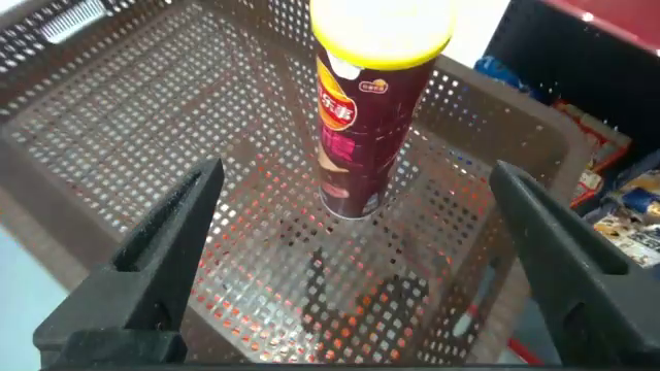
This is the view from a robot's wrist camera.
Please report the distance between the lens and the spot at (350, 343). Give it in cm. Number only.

32.8

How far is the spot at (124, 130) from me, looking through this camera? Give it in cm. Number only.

40.7

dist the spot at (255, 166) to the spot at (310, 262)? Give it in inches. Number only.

5.0

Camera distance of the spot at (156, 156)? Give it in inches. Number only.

15.6

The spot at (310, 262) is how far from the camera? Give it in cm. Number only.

35.6

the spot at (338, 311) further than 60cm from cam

no

